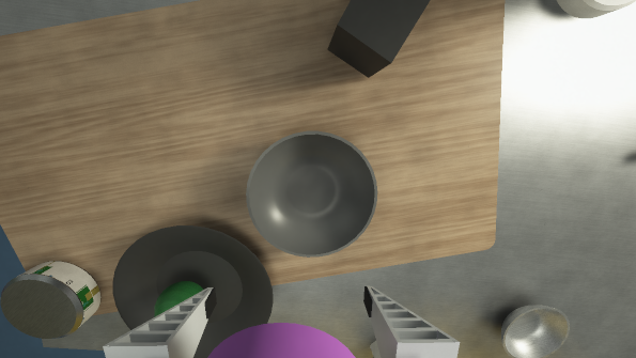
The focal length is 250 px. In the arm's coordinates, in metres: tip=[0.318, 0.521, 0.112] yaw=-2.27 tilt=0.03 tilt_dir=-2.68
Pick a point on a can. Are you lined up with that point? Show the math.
Can: at (50, 299)
Going straight down, the gripper lands at: (293, 225)
Offset right in the picture ≈ -0.262 m
Offset up in the picture ≈ -0.072 m
Picture right, in the arm's axes = (cos(yaw), sin(yaw)) = (cos(-2.27), sin(-2.27)) = (-0.644, -0.765)
Picture up, in the arm's axes = (-sin(yaw), cos(yaw)) = (0.765, -0.644)
Move = offset right × picture right + offset up × picture up = -0.262 × (-0.644, -0.765) + (-0.072) × (0.765, -0.644) = (0.114, 0.247) m
Target = tip + move = (0.318, 0.521) + (0.114, 0.247) = (0.432, 0.768) m
Length of the move = √(0.114² + 0.247²) = 0.272 m
Lined up (within 0.02 m)? 0.272 ≥ 0.02, so no
